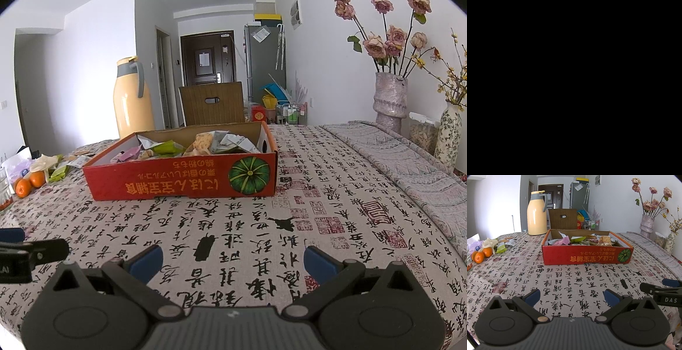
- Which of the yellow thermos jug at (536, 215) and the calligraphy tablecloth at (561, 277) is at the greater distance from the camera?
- I'd go with the yellow thermos jug.
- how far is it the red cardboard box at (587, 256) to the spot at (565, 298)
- Looks like 16.1cm.
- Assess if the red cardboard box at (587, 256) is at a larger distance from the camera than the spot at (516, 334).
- Yes
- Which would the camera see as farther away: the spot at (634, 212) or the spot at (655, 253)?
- The spot at (634, 212) lies farther out.
